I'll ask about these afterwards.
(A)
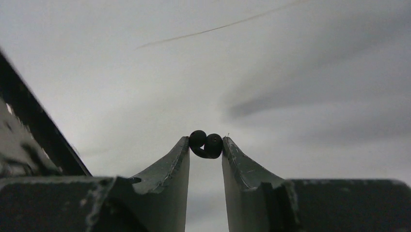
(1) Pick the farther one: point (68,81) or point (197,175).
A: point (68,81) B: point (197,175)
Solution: B
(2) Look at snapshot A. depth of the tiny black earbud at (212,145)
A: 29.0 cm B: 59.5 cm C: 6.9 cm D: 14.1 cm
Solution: D
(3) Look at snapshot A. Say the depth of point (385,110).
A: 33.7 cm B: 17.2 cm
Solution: B
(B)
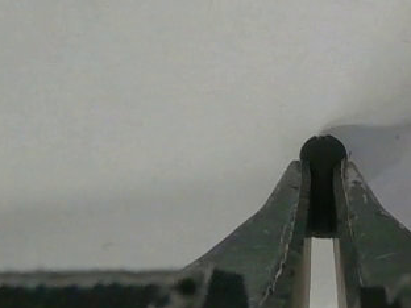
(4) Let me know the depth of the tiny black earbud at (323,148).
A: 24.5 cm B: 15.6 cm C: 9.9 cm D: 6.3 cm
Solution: B
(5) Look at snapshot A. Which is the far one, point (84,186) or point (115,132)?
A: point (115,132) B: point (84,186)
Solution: A
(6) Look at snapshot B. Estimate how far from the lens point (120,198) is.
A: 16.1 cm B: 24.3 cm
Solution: A
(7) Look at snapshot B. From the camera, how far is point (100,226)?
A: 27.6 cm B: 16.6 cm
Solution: B
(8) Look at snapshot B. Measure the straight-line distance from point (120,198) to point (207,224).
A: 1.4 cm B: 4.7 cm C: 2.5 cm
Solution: C
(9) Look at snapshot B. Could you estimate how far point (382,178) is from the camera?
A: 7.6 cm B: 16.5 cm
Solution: B
